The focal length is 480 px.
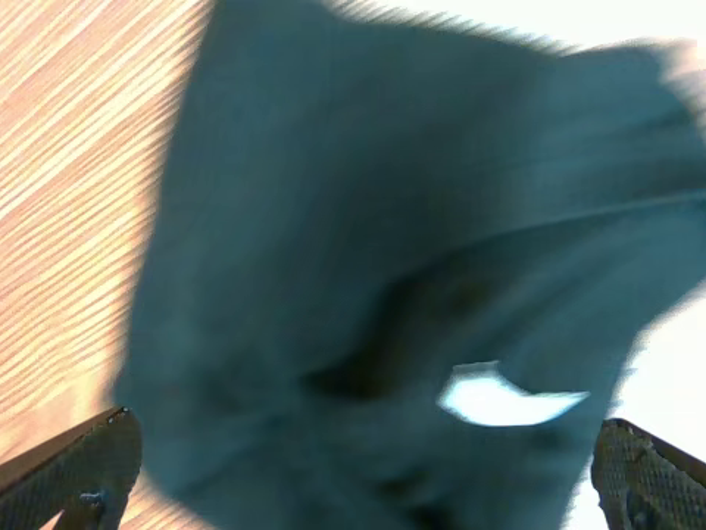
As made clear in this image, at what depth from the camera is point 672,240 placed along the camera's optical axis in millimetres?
186

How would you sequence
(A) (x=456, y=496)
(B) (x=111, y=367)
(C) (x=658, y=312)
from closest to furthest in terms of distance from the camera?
(C) (x=658, y=312), (A) (x=456, y=496), (B) (x=111, y=367)

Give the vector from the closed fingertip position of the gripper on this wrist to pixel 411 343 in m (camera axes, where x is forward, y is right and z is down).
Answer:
(0.119, 0.024, 0.001)

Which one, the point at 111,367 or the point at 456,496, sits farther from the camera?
the point at 111,367

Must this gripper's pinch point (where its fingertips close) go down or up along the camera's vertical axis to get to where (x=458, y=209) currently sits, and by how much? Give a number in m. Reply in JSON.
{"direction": "up", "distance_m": 0.057}

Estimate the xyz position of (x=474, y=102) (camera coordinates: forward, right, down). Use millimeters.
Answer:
(191, 49, -66)

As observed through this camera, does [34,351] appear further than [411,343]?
Yes

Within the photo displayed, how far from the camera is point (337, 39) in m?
0.197

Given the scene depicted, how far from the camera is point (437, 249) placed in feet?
0.672

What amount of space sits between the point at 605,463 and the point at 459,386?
0.410ft

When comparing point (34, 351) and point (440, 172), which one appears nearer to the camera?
point (440, 172)

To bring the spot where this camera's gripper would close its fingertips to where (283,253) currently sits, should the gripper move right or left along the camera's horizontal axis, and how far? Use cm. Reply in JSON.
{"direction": "left", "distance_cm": 3.4}

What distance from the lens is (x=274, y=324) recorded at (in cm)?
22.7

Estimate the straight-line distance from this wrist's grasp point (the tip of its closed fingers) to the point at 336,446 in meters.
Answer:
0.148

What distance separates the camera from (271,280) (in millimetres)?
223

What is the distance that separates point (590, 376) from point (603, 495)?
0.409 feet

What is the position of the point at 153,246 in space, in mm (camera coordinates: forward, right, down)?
(232, -95, -9)

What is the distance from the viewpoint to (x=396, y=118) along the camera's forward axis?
0.198 m

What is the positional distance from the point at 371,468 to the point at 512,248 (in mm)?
125

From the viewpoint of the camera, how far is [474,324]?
20.6 cm

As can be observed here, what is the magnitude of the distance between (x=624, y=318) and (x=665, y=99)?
88 millimetres

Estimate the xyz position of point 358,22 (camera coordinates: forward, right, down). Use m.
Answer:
(0.194, 0.002, -0.098)

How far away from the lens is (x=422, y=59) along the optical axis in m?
0.192

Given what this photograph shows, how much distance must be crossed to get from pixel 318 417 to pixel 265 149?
0.128 m

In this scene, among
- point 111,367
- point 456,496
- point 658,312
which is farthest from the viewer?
point 111,367

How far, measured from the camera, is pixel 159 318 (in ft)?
0.783

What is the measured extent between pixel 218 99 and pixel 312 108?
4.3 cm
